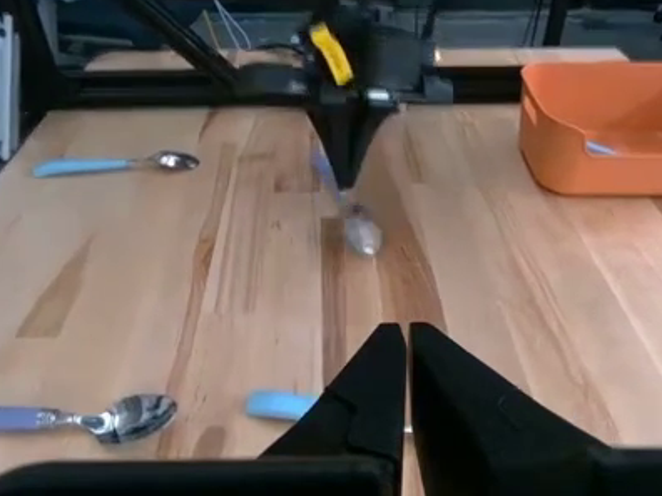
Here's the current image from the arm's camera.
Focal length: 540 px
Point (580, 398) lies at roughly 13.0 inches from the camera.
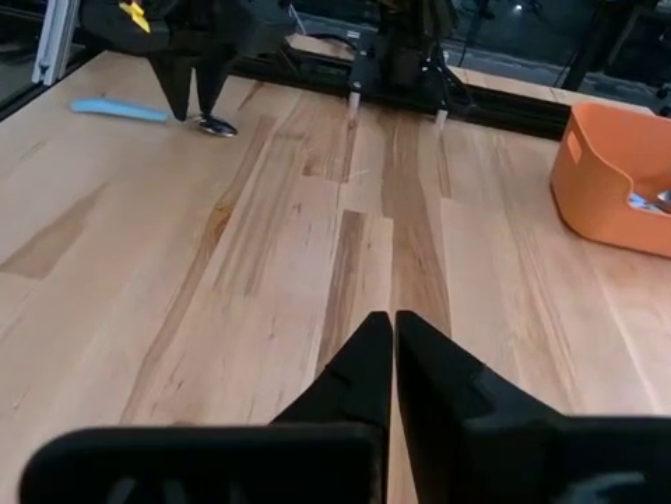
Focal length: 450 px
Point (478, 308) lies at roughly 13.0 inches from the camera.
